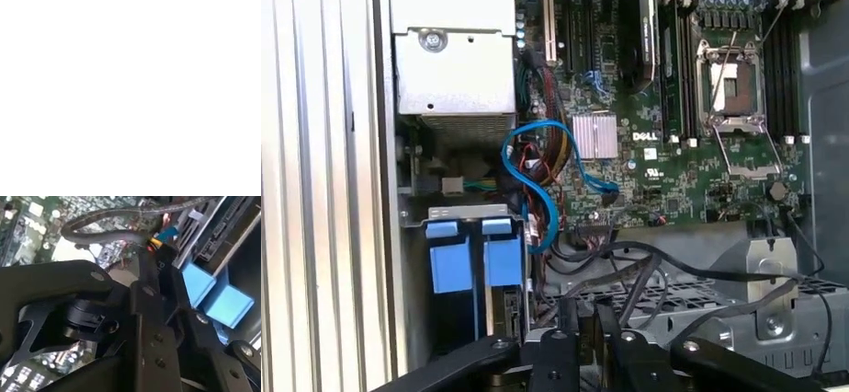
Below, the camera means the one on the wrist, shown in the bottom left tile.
**how far away is the spot at [138, 309] from the camera in this shot
I need it in centimetres.**
10.5 cm

**How much distance separates the camera from the spot at [53, 318] in centimetres?**
10.5 cm

**I want to know how far the spot at [186, 237] is from the camera. I need it in centimetres.**
24.1 cm

**Along the viewing direction, how far away is the spot at [208, 322] in centimetres?**
12.4 cm

**From where this photo was taken, how far away is the spot at [243, 310] in centimetres?**
21.3 cm

